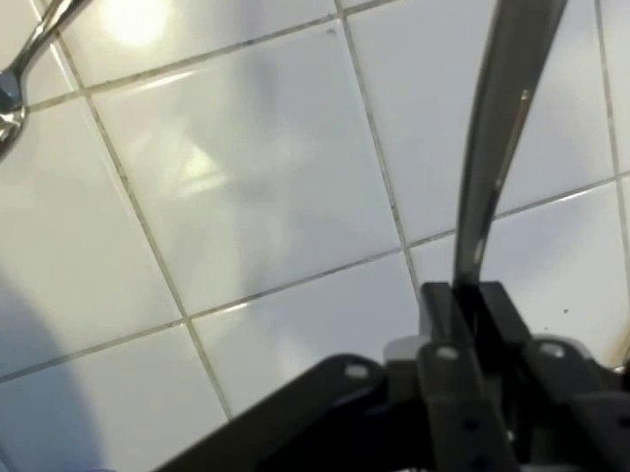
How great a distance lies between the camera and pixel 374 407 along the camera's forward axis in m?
0.117

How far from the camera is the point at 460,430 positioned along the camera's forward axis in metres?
0.095

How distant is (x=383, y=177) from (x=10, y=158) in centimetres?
16.1

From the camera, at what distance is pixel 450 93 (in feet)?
0.953

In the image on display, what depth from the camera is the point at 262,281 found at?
1.031ft

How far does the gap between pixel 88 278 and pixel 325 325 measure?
0.115m

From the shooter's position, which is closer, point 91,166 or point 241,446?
point 241,446

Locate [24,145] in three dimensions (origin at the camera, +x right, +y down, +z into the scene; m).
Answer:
(-0.122, -0.038, 0.280)

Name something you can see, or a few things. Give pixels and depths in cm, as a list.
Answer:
- silver fork (509, 86): 13.8 cm

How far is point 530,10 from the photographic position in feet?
0.429

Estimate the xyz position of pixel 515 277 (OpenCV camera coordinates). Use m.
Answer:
(0.104, 0.022, 0.330)

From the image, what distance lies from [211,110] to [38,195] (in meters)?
0.084

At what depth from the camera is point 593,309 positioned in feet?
1.127

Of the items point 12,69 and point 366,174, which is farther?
point 366,174

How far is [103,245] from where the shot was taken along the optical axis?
0.299 metres

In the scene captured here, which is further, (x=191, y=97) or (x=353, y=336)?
(x=353, y=336)

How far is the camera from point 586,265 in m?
0.333

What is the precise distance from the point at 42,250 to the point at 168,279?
5.6cm
